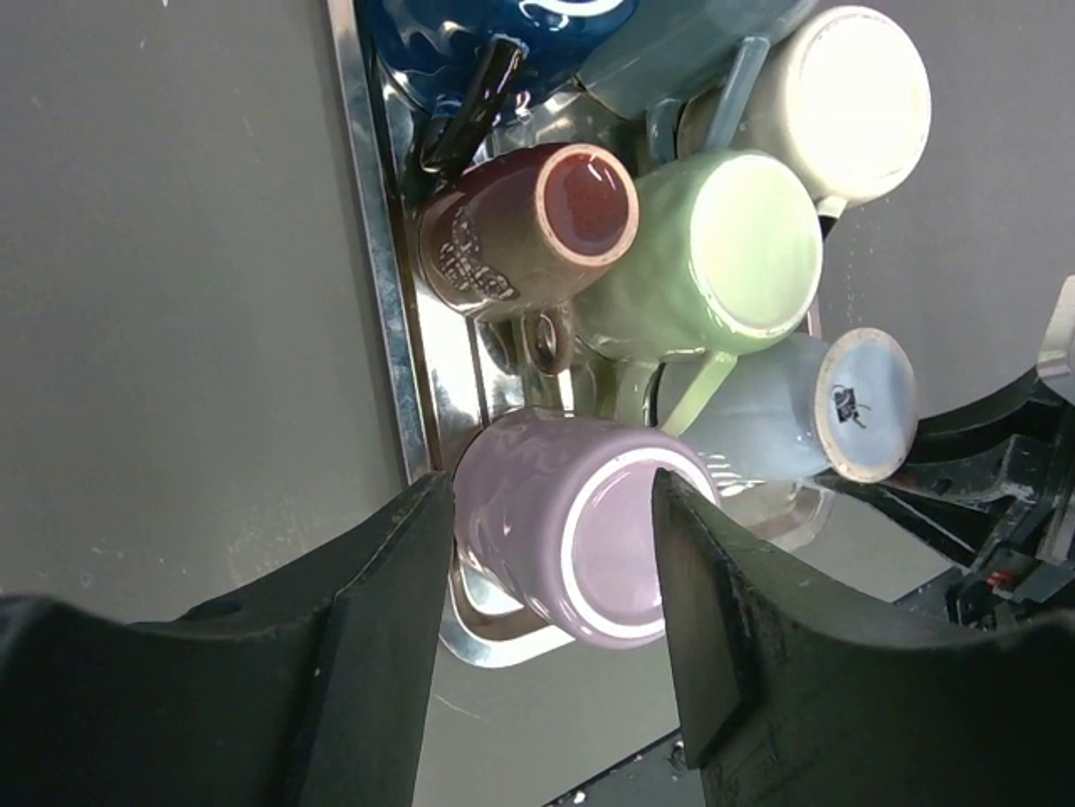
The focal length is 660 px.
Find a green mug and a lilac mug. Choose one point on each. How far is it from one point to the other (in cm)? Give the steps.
Green mug: pixel (714, 281), depth ≈ 24.6 cm
Lilac mug: pixel (555, 486), depth ≈ 23.0 cm
Offset in the image plane ≈ 9.6 cm
Depth offset = 24.6 - 23.0 = 1.6 cm
Total distance = √(offset in the image plane² + depth offset²) = √(9.6² + 1.6²) = 9.7 cm
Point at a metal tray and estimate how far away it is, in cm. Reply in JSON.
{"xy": [457, 370], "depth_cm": 29.4}
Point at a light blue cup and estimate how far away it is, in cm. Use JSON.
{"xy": [803, 407], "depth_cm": 27.8}
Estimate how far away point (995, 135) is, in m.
0.487
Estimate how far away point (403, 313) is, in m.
0.275
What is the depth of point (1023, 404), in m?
0.244
